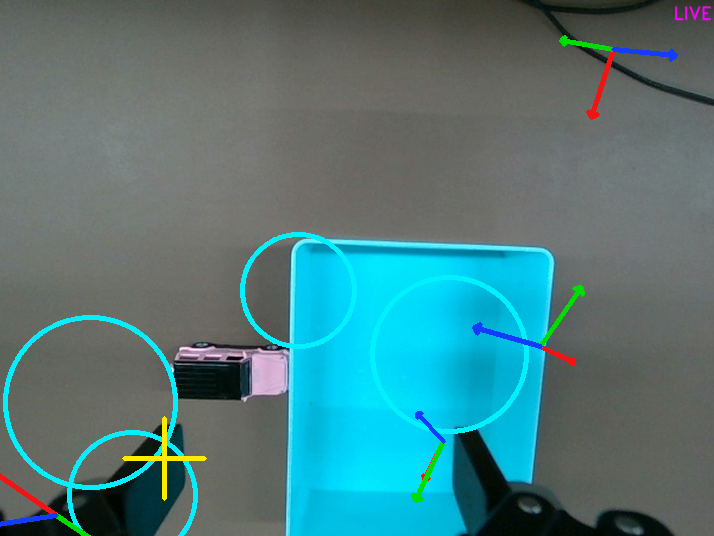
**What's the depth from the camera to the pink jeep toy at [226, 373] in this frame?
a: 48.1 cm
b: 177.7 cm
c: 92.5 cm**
a

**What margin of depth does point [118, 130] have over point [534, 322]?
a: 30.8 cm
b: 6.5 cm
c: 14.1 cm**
b

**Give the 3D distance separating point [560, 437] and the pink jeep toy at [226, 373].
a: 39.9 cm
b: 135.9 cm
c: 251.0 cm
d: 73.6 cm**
a

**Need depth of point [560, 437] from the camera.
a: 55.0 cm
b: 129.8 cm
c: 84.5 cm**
a

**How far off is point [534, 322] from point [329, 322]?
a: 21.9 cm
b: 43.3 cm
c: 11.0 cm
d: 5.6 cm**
a

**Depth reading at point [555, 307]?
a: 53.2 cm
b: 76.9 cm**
a

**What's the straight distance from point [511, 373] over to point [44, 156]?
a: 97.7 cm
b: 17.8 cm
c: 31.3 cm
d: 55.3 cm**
d

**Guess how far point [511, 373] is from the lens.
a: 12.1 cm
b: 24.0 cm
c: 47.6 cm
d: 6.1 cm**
c

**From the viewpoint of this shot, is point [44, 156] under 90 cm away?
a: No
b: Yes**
b

